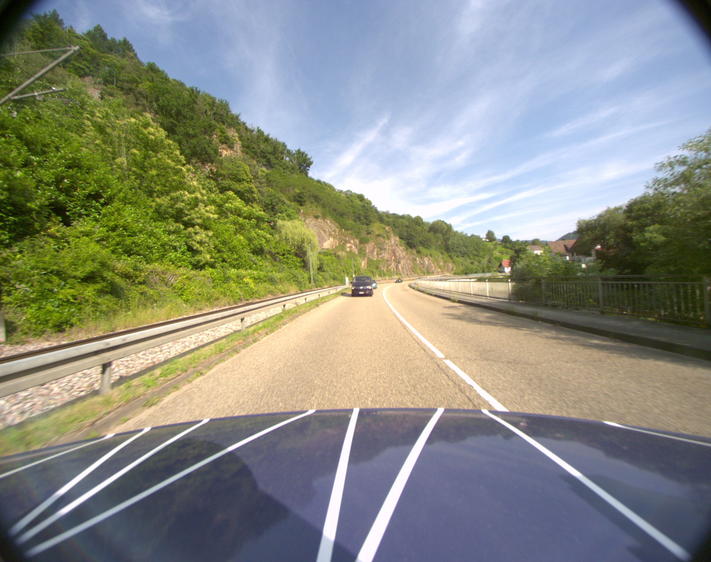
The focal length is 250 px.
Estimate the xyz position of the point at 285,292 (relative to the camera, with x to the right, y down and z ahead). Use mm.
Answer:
(-8075, 944, 28317)

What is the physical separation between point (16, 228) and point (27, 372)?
7.88 metres

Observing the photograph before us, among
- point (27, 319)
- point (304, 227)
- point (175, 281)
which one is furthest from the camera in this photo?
point (304, 227)

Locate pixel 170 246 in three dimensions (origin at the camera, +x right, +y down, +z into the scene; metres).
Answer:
(-13.07, -2.63, 17.53)

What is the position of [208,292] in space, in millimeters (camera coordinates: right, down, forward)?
(-9311, 528, 15613)

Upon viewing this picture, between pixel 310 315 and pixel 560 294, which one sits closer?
pixel 560 294

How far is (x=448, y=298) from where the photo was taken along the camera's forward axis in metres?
17.9

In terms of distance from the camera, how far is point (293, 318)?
34.1 feet

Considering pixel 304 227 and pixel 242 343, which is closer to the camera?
pixel 242 343

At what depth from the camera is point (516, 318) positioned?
30.4ft

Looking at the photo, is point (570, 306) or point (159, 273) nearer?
point (570, 306)

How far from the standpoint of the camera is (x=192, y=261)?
19.1 metres

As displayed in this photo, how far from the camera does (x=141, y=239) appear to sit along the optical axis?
1503 cm

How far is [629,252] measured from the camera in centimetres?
4158

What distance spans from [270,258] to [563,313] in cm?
3338

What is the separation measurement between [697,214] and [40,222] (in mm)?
19830

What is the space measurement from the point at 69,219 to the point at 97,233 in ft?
6.48

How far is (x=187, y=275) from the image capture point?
1493 centimetres

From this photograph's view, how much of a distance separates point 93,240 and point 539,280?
19.8 metres

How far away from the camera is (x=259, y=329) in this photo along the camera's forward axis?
26.2 feet

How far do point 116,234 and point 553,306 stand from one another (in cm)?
2080

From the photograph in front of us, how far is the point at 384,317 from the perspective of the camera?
10.9 m

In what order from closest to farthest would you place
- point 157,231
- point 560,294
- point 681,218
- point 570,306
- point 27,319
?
point 681,218 < point 27,319 < point 560,294 < point 570,306 < point 157,231
